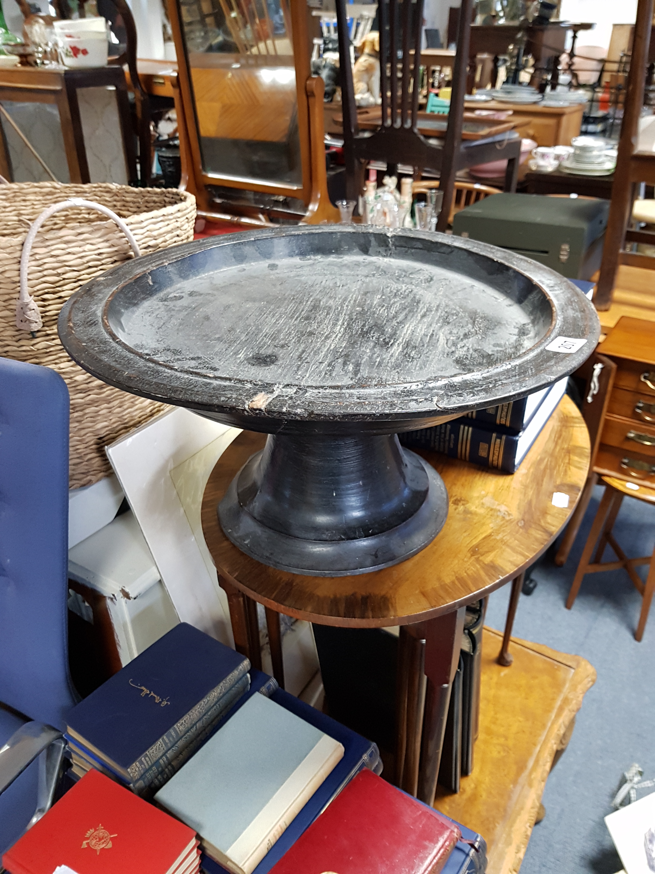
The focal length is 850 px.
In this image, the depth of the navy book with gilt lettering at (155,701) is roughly 93.0 cm.
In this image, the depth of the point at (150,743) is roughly 89.8 cm.
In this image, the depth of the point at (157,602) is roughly 107.3 cm.
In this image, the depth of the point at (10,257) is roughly 93.9 cm.
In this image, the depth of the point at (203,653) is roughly 97.2 cm.
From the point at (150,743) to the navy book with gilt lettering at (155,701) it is 4.7 cm.
